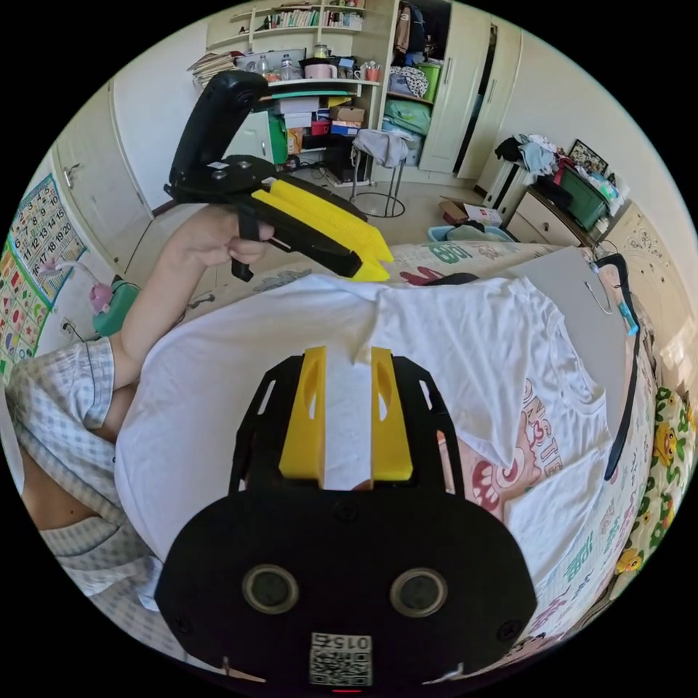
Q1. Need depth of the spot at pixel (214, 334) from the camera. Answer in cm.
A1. 23.4 centimeters.

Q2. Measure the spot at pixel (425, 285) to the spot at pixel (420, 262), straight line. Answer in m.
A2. 0.066 meters.

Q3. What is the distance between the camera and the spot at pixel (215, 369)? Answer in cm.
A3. 21.5 centimeters.

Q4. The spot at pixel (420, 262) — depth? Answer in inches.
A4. 13.4 inches.

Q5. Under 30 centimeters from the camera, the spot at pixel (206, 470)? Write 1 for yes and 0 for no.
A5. 1

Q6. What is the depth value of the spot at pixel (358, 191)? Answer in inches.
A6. 60.1 inches.

